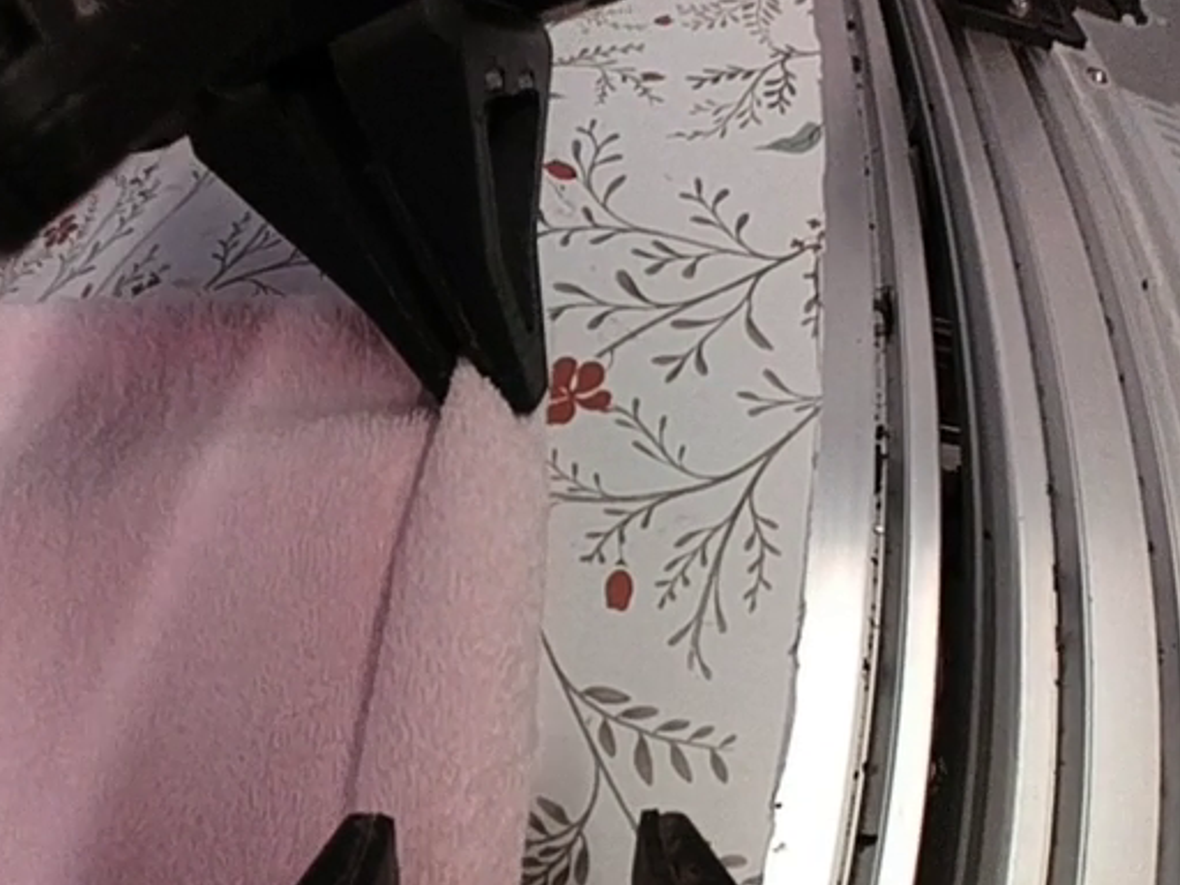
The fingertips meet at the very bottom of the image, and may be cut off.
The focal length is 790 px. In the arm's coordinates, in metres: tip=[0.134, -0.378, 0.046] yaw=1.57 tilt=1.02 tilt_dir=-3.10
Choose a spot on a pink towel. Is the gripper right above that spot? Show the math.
Pink towel: pixel (155, 588)
Spot straight below the gripper: (526, 856)
Error right in the image ≈ -0.076 m
Error up in the image ≈ 0.048 m
Image right, in the arm's axes = (cos(yaw), sin(yaw)) = (cos(1.57), sin(1.57)) = (0.001, 1.000)
Image up, in the arm's axes = (-sin(yaw), cos(yaw)) = (-1.000, 0.001)
Move = error right × image right + error up × image up = -0.076 × (0.001, 1.000) + 0.048 × (-1.000, 0.001) = (-0.048, -0.076) m
New position = tip + move = (0.134, -0.378) + (-0.048, -0.076) = (0.086, -0.454) m
Length of the move = √((-0.048)² + (-0.076)²) = 0.090 m
Lined up (within 0.02 m)? 0.090 ≥ 0.02, so no
